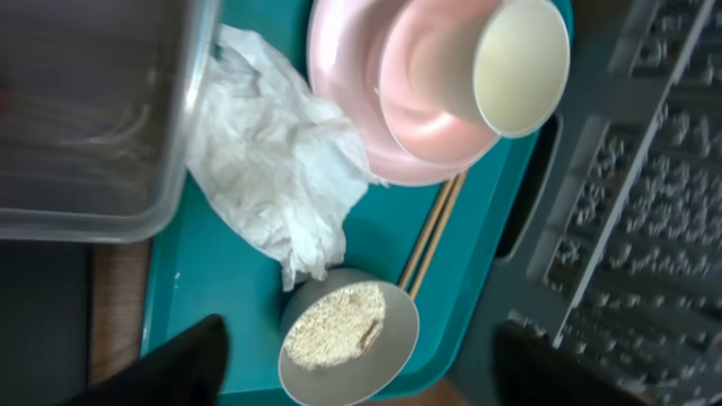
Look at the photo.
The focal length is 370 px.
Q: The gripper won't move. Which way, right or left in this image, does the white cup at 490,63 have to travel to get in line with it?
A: left
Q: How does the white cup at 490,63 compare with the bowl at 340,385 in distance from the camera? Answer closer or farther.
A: closer
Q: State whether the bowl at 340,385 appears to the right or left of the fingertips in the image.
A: left
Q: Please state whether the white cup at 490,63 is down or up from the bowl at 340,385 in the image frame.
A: up
